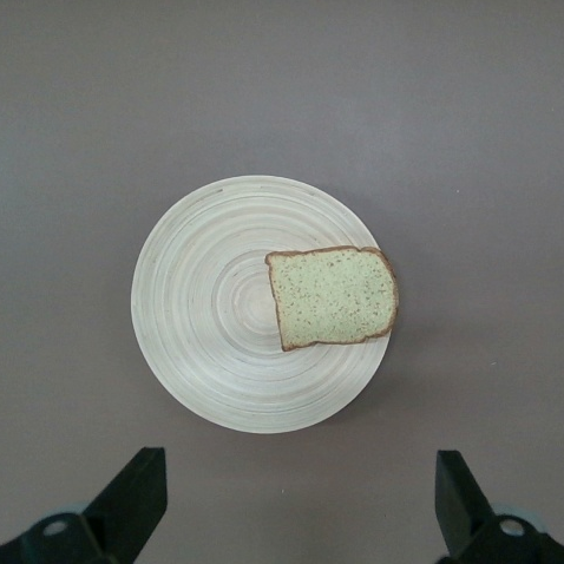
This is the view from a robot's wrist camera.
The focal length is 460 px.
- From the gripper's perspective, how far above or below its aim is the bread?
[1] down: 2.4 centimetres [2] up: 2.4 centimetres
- 2
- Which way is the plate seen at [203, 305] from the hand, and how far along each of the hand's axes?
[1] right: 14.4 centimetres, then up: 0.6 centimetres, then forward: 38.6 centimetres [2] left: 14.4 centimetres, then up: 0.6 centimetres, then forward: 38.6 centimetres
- 2
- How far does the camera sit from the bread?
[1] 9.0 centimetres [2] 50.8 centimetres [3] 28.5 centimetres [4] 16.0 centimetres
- 2
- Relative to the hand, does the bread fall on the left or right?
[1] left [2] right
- 2
